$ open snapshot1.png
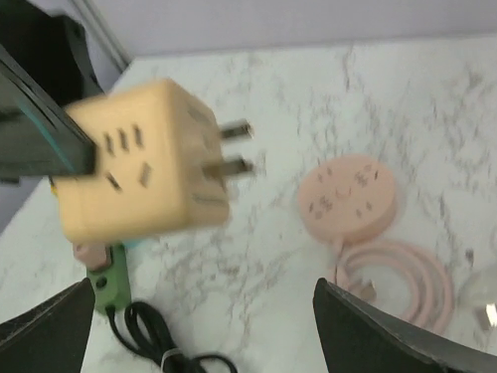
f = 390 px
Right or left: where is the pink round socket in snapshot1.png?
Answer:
right
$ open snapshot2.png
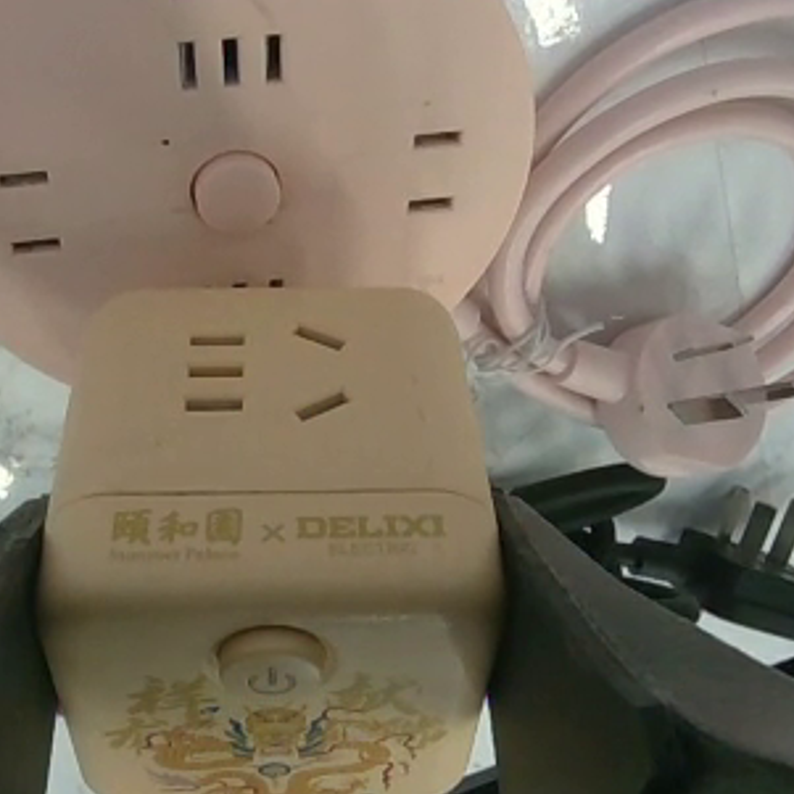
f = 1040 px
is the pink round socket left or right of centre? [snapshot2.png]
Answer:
left
